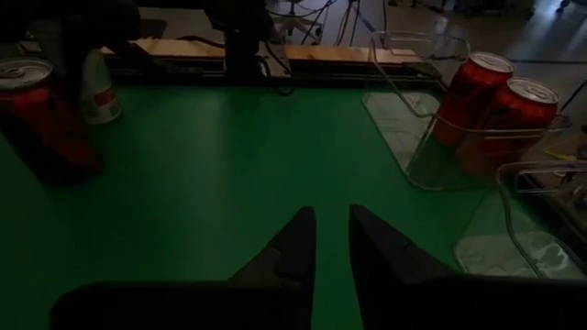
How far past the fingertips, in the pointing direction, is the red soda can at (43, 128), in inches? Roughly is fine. 7 in.
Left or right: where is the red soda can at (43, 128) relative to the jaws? Left.
